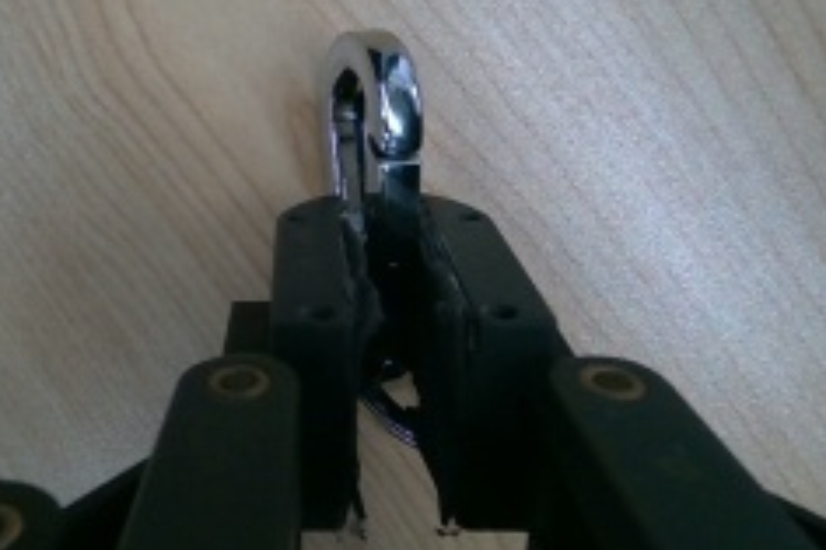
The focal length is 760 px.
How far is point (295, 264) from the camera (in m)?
0.080
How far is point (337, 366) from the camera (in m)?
0.072
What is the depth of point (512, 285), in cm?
7.7
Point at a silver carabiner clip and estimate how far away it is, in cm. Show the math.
Position in the image: (369, 64)
Endpoints: (372, 32), (379, 221)
Span in the image = sqrt((379 - 372)^2 + (221 - 32)^2) = 189 px
True span ≈ 2.1 cm
Depth = focal length * true span / span in the image = 760 * 2.1 / 189 = 8.4 cm
